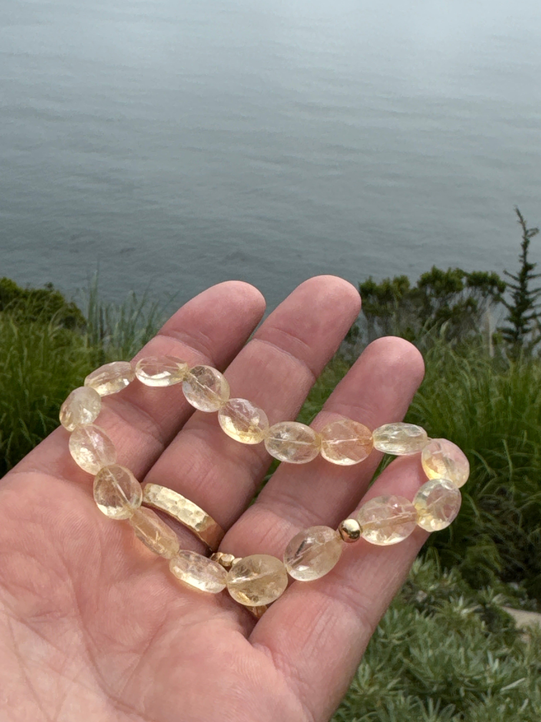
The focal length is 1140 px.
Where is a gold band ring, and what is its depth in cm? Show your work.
Position in the image: (185, 513)
Edge pixels: (145, 485), (221, 539)
Size in the image = sqrt((221 - 145)^2 + (539 - 485)^2) = 93 px
True size ≈ 2.1 cm
Depth = focal length * true size / size in the image = 1140 * 2.1 / 93 = 25.7 cm
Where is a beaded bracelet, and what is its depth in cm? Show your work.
Position in the image: (282, 445)
Edge pixels: (71, 451), (455, 515)
Size in the image = sqrt((455 - 71)^2 + (515 - 451)^2) = 389 px
True size ≈ 8.8 cm
Depth = focal length * true size / size in the image = 1140 * 8.8 / 389 = 25.8 cm
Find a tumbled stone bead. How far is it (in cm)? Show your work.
Position in the image: (257, 580)
Edge pixels: (227, 588), (286, 572)
Size in the image = sqrt((286 - 227)^2 + (588 - 572)^2) = 61 px
True size ≈ 1.3 cm
Depth = focal length * true size / size in the image = 1140 * 1.3 / 61 = 24.3 cm
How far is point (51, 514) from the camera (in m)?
0.248
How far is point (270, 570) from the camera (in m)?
0.246
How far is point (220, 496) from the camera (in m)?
0.262
